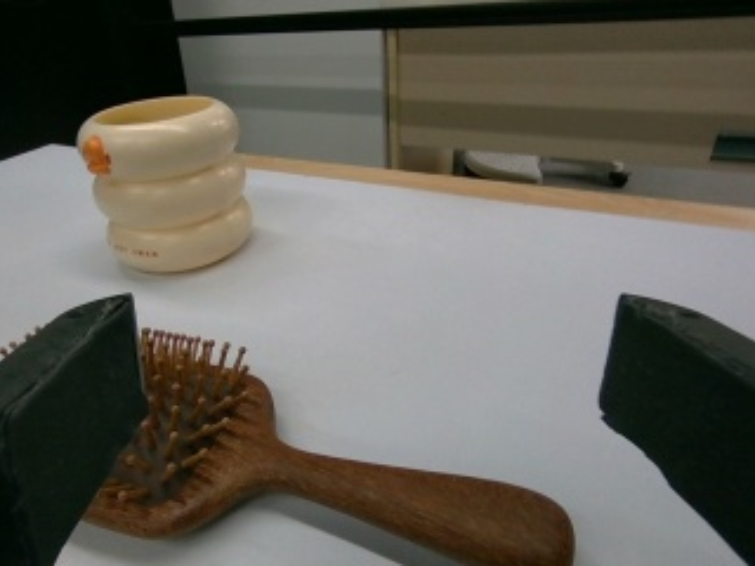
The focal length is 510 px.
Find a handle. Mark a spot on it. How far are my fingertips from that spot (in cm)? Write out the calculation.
Where the fingertips would meet: pixel (365, 312), depth: about 11.2 cm
Handle: pixel (487, 522), depth: about 15.7 cm
Forward = object depth - fingertip depth = 15.7 - 11.2 = 4.5 cm
Right of the fingertips: about 4.1 cm
Down from the fingertips: about 6.7 cm
Total distance = sqrt(forward^2 + right^2 + down^2) = sqrt(4.5^2 + 4.1^2 + 6.7^2) = 9.1 cm
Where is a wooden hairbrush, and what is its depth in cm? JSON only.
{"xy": [206, 456], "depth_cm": 18.8}
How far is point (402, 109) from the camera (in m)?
1.51
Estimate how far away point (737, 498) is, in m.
0.07
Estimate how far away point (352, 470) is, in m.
0.18
